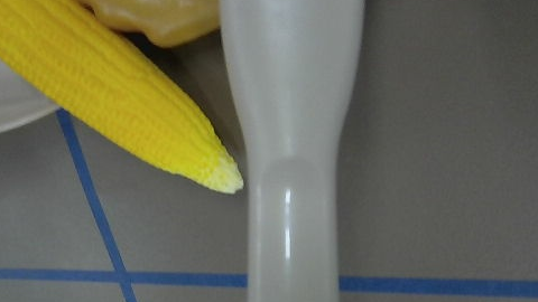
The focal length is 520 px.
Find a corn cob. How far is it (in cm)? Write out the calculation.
Pixel: (12, 6)
Edge pixels: (48, 96), (105, 27)
Size in pixels = √((105 − 48)² + (96 − 27)²) = 89 px
Real size ≈ 4.2 cm
Distance = focal length × real size ÷ size in pixels = 520 × 4.2 ÷ 89 = 24.5 cm
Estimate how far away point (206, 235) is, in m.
0.320
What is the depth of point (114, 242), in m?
0.355
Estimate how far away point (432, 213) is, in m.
0.256
